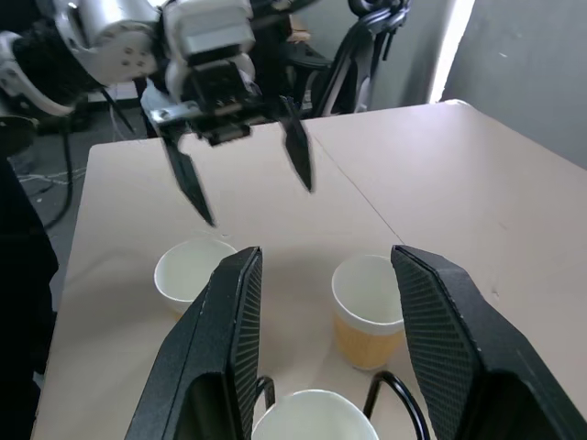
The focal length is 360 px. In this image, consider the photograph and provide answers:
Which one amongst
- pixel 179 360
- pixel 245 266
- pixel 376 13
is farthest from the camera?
pixel 376 13

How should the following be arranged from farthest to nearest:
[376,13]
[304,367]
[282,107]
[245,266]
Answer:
[376,13], [304,367], [282,107], [245,266]

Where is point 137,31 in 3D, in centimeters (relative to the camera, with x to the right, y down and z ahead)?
(-10.2, -12.8, 24.2)

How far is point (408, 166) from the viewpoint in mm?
593

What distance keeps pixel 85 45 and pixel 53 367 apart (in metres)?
0.269

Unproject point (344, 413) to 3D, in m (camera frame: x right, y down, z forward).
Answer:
(0.031, 0.108, 0.201)

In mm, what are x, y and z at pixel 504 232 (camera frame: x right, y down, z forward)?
(282, 15, 467)

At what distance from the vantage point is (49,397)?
29.6cm

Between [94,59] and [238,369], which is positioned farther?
[94,59]

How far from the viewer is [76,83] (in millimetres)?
278

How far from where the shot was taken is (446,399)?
6.9 cm

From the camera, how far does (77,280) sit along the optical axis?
0.391m

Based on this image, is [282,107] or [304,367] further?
[304,367]

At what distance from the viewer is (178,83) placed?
247 millimetres

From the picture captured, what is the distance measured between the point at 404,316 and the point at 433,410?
0.078ft

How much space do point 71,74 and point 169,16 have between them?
0.114m

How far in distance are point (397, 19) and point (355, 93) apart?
0.660ft

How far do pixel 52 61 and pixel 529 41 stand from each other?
1.038 m

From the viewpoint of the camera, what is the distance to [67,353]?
0.326 metres

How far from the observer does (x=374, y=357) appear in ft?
1.018

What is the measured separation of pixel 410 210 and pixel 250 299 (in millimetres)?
459

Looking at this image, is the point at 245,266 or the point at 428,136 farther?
the point at 428,136

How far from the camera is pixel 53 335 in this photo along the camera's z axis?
1.116ft
